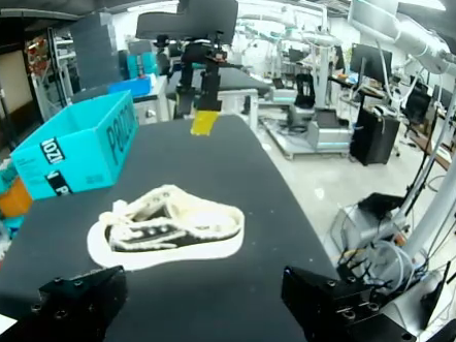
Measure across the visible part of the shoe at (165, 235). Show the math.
Actual size ≈ 12.0 cm
Opposite edges: (159, 187), (169, 262)
Size in the image = √((169 - 159)² + (262 - 187)²) = 76 px
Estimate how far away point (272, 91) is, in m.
2.900
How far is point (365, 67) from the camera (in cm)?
144.0
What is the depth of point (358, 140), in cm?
174.7
